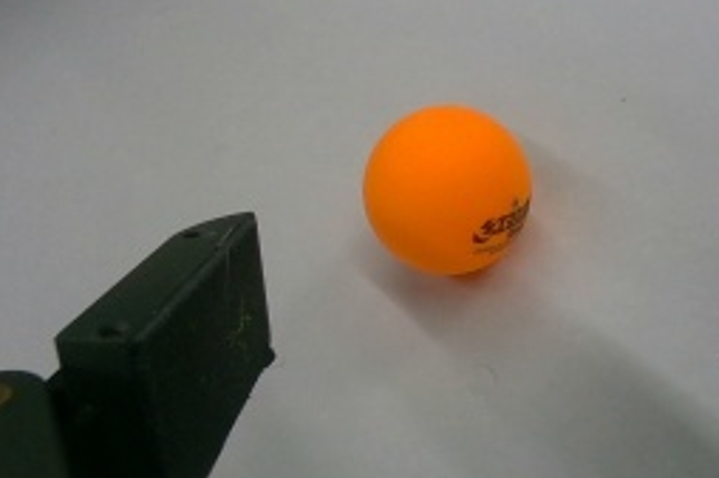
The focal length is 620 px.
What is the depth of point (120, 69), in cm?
24.3
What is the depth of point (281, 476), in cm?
14.0
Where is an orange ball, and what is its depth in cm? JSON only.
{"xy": [445, 173], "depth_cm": 12.9}
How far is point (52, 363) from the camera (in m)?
0.17
